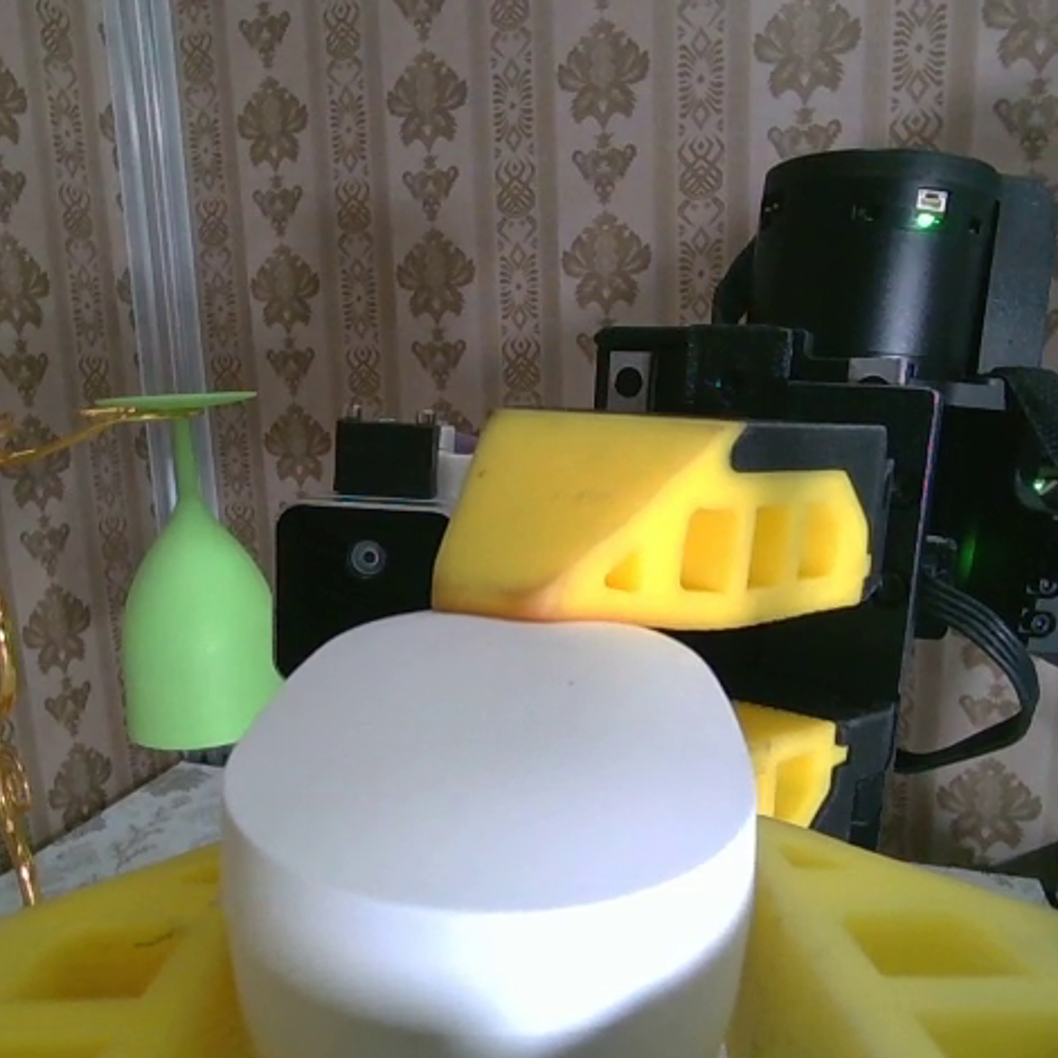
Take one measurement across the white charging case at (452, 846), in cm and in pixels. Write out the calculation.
Real size ≈ 3.5 cm
Opposite edges: (223, 846), (752, 846)
Size in the image = 752 − 223 = 529 px
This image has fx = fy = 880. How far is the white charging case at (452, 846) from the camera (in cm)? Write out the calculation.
Depth = focal length × real size / size in the image = 880 × 3.5 / 529 = 5.8 cm
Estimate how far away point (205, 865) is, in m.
0.081
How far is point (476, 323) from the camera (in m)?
0.708
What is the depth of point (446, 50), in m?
0.679
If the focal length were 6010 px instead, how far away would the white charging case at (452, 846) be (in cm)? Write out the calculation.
Depth = focal length × real size / size in the image = 6010 × 3.5 / 529 = 39.8 cm
